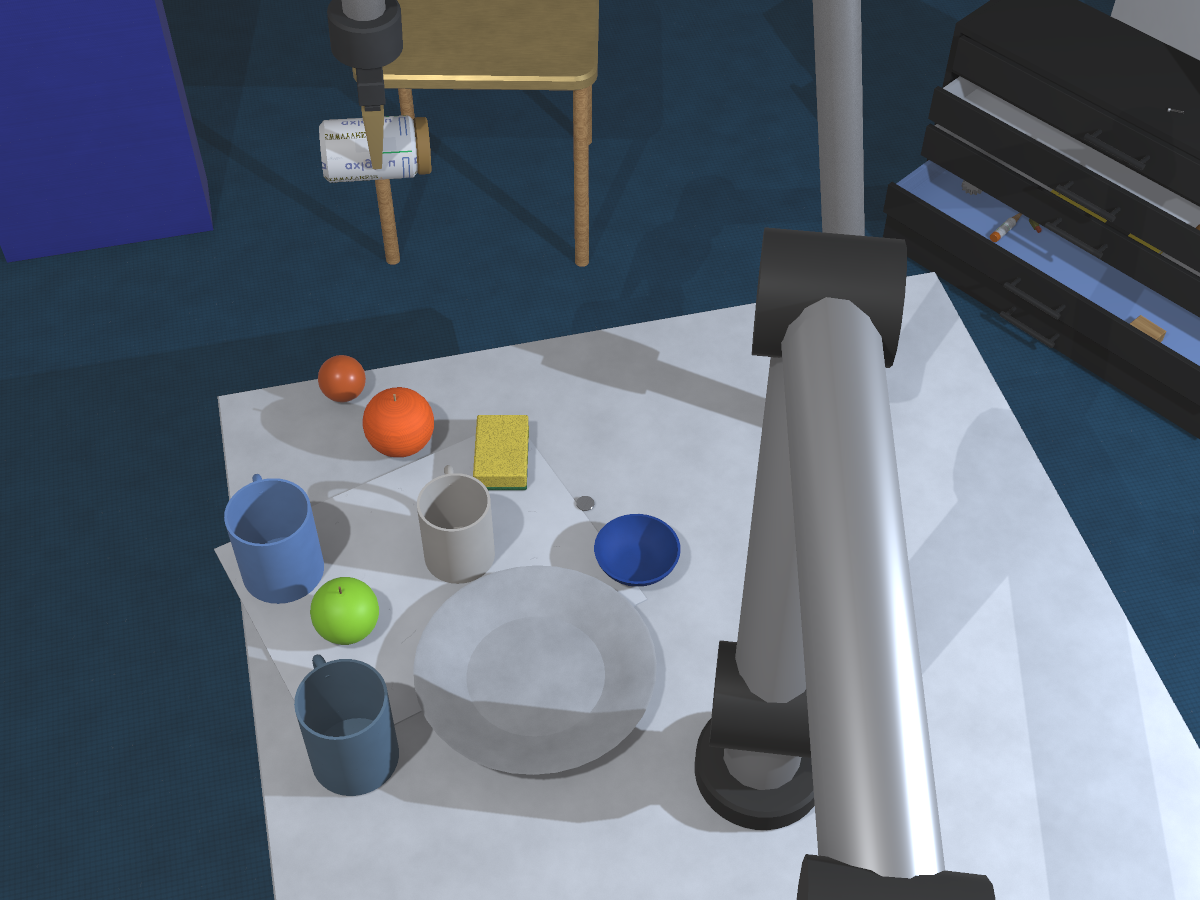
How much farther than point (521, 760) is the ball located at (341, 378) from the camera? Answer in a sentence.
Along the optical axis, the ball located at (341, 378) lies beyond point (521, 760) by 0.29 metres.

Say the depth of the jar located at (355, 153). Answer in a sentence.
The jar located at (355, 153) lies at roughly 1.63 metres from the camera.

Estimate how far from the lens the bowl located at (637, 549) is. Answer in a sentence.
The camera depth at the bowl located at (637, 549) is 1.70 metres.

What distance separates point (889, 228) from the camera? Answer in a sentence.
Point (889, 228) sits 3.05 metres from the camera.

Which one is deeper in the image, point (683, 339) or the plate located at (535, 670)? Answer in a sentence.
In this photo, of the plate located at (535, 670) and point (683, 339), the more distant one is point (683, 339).

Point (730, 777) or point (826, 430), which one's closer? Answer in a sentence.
Measured from the camera, the closer of point (826, 430) and point (730, 777) is point (826, 430).

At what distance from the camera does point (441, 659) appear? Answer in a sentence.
The z-distance from the camera to point (441, 659) is 1.59 metres.

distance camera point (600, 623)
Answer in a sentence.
From the lens, point (600, 623) is about 1.63 metres away.

